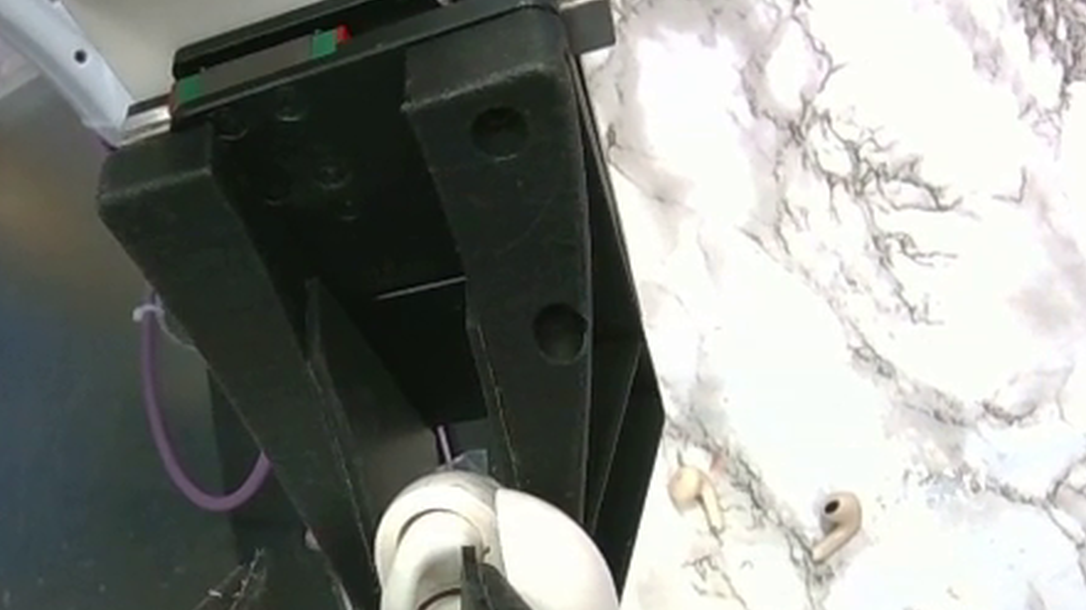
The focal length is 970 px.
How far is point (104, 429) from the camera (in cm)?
59.2
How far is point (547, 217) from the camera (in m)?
0.138
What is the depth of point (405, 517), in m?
0.161
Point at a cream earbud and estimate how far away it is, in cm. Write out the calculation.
Position in the image: (840, 507)
Endpoints: (834, 553), (846, 493)
Size in pixels = sqrt((846 - 834)**2 + (553 - 493)**2) = 61 px
Real size ~ 2.6 cm
Distance from the camera = focal length * real size / size in pixels = 970 * 2.6 / 61 = 41.3 cm
